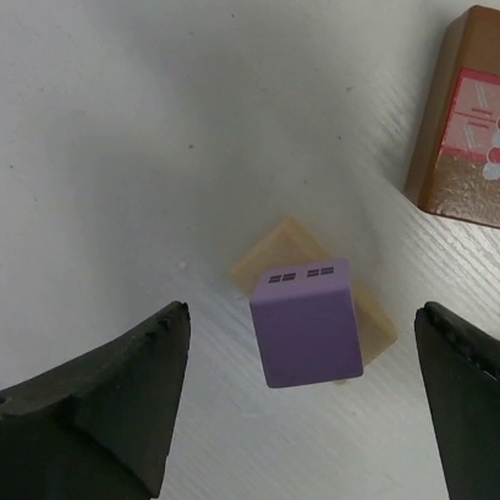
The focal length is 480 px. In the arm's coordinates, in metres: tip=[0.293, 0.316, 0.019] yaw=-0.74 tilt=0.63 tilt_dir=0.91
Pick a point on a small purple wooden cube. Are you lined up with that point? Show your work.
Small purple wooden cube: at (300, 303)
Going straight down, the gripper lands at: (301, 312)
Gap right in the picture ≈ 0.000 m
Gap up in the picture ≈ 0.006 m
Picture right, in the arm's axes = (cos(yaw), sin(yaw)) = (cos(-0.74), sin(-0.74)) = (0.738, -0.674)
Picture up, in the arm's axes = (-sin(yaw), cos(yaw)) = (0.674, 0.738)
Move = gap right × picture right + gap up × picture up = 0.000 × (0.738, -0.674) + 0.006 × (0.674, 0.738) = (0.004, 0.004) m
Target = tip + move = (0.293, 0.316) + (0.004, 0.004) = (0.297, 0.320) m
Length of the move = √(0.004² + 0.004²) = 0.006 m
Lined up (within 0.02 m)? 0.006 < 0.02, so yes
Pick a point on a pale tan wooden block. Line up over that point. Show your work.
Pale tan wooden block: at (290, 246)
Going straight down, the gripper lands at: (301, 312)
Gap right in the picture ≈ -0.005 m
Gap up in the picture ≈ 0.016 m
Picture right, in the arm's axes = (cos(yaw), sin(yaw)) = (cos(-0.74), sin(-0.74)) = (0.738, -0.674)
Picture up, in the arm's axes = (-sin(yaw), cos(yaw)) = (0.674, 0.738)
Move = gap right × picture right + gap up × picture up = -0.005 × (0.738, -0.674) + 0.016 × (0.674, 0.738) = (0.007, 0.015) m
Target = tip + move = (0.293, 0.316) + (0.007, 0.015) = (0.300, 0.331) m
Length of the move = √(0.007² + 0.015²) = 0.017 m
Already lined up (within 0.02 m)? 0.017 < 0.02, so yes
